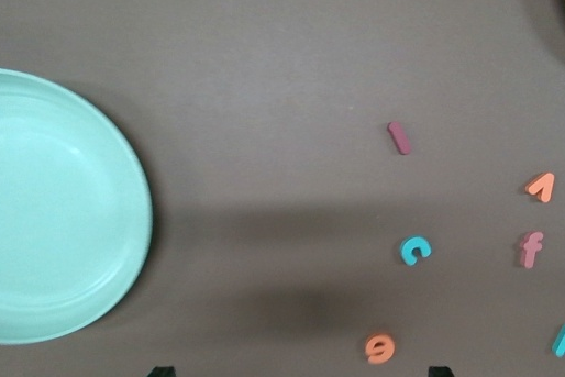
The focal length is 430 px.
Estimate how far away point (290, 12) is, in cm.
32.7
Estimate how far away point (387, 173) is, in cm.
35.5
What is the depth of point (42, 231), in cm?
32.0
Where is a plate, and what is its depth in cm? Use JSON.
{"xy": [64, 215], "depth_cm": 32.1}
